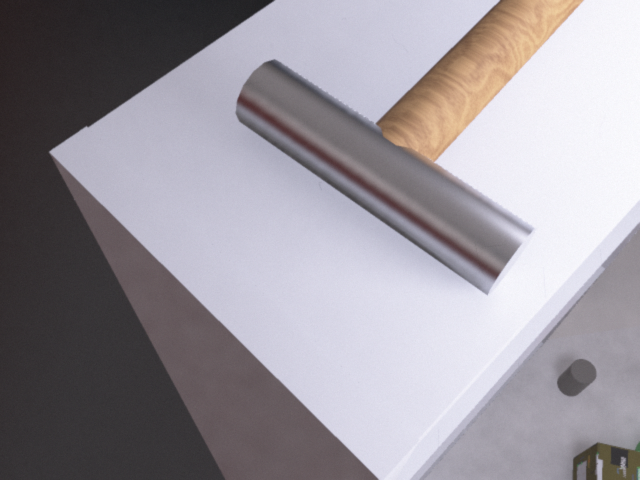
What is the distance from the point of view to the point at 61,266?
1.786 metres

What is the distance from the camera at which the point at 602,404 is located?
909 millimetres

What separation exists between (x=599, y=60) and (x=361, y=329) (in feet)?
0.514

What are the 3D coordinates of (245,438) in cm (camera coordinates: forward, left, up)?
(39.4, 4.2, -11.2)

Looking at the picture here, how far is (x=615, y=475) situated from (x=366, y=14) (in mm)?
678

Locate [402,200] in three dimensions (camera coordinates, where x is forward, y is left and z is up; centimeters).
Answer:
(22.7, -2.7, 1.3)

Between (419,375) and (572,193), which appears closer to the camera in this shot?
(419,375)

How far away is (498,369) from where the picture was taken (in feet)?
1.485

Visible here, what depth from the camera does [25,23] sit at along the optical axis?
7.209 feet

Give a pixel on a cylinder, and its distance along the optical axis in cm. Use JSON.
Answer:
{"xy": [576, 377], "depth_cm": 86.8}

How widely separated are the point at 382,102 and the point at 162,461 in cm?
144.1

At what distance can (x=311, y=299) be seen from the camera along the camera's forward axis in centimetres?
23.4

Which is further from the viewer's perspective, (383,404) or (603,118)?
(603,118)

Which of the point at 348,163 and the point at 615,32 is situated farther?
the point at 615,32

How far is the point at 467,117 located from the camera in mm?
251

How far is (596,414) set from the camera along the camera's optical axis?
90.2 cm

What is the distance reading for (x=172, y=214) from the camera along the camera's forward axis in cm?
24.9

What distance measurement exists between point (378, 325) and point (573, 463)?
747 mm
